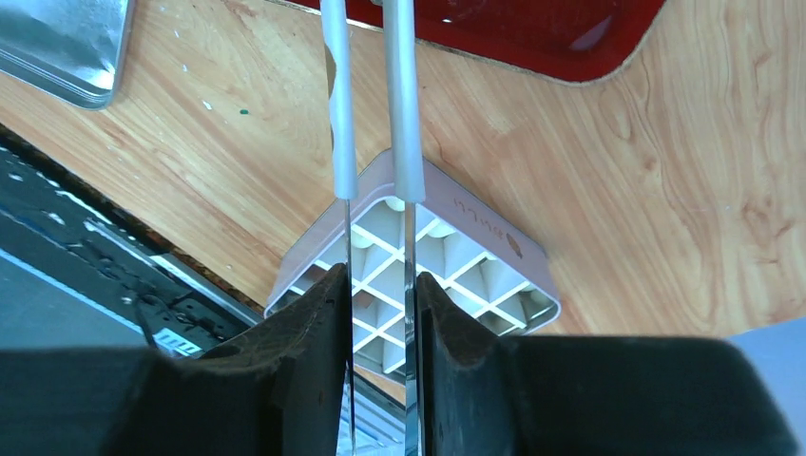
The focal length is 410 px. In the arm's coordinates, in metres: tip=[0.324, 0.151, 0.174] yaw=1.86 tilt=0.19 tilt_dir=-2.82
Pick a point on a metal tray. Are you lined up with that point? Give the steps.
Metal tray: pixel (63, 35)
Going straight down, the gripper lands at: (393, 102)
Error right in the image ≈ -0.203 m
Error up in the image ≈ 0.045 m
Image right, in the arm's axes = (cos(yaw), sin(yaw)) = (cos(1.86), sin(1.86)) = (-0.285, 0.958)
Image up, in the arm's axes = (-sin(yaw), cos(yaw)) = (-0.958, -0.285)
Move = error right × image right + error up × image up = -0.203 × (-0.285, 0.958) + 0.045 × (-0.958, -0.285) = (0.015, -0.207) m
Target = tip + move = (0.324, 0.151) + (0.015, -0.207) = (0.339, -0.056) m
Length of the move = √(0.015² + (-0.207)²) = 0.208 m
Lined up (within 0.02 m)? 0.208 ≥ 0.02, so no
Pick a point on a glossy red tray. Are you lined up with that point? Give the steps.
Glossy red tray: pixel (569, 40)
Going straight down, the gripper lands at: (393, 102)
Error right in the image ≈ 0.106 m
Error up in the image ≈ 0.040 m
Image right, in the arm's axes = (cos(yaw), sin(yaw)) = (cos(1.86), sin(1.86)) = (-0.285, 0.958)
Image up, in the arm's axes = (-sin(yaw), cos(yaw)) = (-0.958, -0.285)
Move = error right × image right + error up × image up = 0.106 × (-0.285, 0.958) + 0.040 × (-0.958, -0.285) = (-0.069, 0.090) m
Target = tip + move = (0.324, 0.151) + (-0.069, 0.090) = (0.255, 0.241) m
Length of the move = √((-0.069)² + 0.090²) = 0.113 m
Lined up (within 0.02 m)? 0.113 ≥ 0.02, so no
